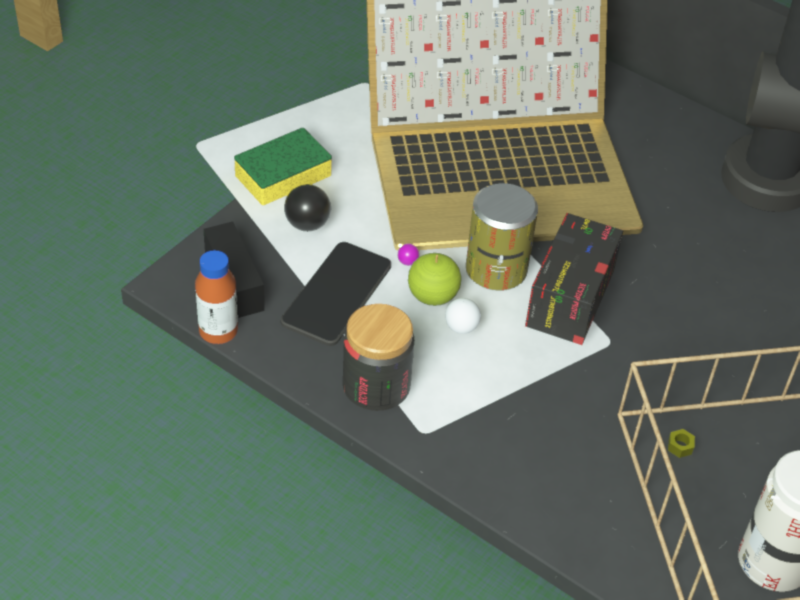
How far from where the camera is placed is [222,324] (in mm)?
1569

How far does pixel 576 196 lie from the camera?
1.76 m

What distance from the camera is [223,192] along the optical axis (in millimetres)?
2753

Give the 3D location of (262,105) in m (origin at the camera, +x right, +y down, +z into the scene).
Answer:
(-0.284, -0.401, 2.933)

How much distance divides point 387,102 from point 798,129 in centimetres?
50.7

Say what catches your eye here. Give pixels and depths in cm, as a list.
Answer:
- ball (408,254): 166.7 cm
- jar (378,357): 146.9 cm

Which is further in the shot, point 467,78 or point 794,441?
point 467,78

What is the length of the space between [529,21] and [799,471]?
731 mm

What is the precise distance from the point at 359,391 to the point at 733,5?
0.74 metres

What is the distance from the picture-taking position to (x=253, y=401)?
241.2 cm

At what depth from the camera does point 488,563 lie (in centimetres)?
222.0

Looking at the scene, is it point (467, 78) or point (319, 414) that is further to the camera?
point (467, 78)

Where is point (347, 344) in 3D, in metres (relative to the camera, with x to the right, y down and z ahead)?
(-0.055, 0.047, 1.490)

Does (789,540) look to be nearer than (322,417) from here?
Yes

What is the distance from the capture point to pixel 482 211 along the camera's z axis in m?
1.60

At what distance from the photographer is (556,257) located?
1609 mm

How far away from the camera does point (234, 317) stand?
1578 mm

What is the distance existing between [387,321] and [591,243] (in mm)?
283
